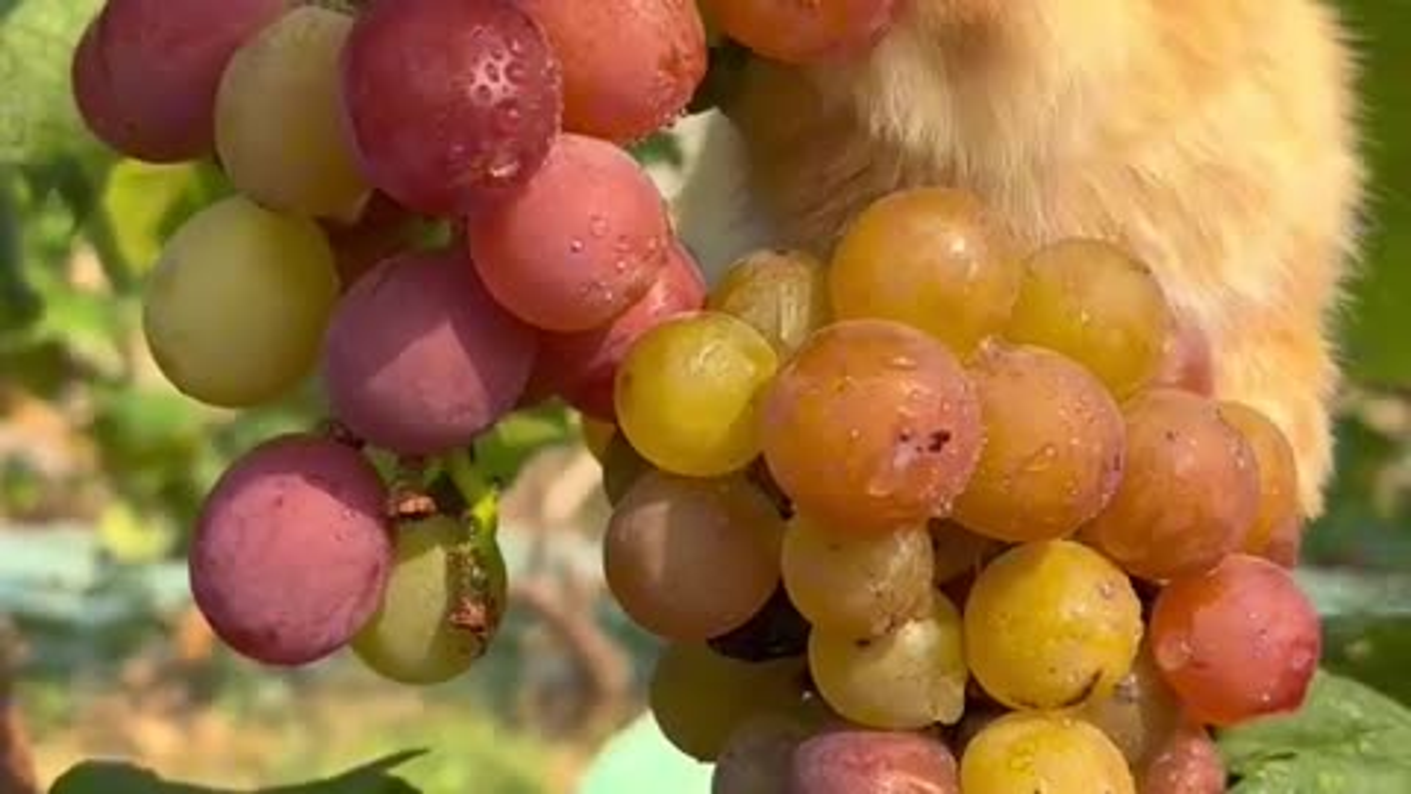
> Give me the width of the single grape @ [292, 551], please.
I'd put it at 2 centimetres.
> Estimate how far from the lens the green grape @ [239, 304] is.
Depth: 49 centimetres.
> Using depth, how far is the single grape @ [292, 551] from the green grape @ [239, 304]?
Approximately 3 centimetres.
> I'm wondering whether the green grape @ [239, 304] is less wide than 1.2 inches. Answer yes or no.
Yes
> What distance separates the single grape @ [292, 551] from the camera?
Somewhere near 48 centimetres.
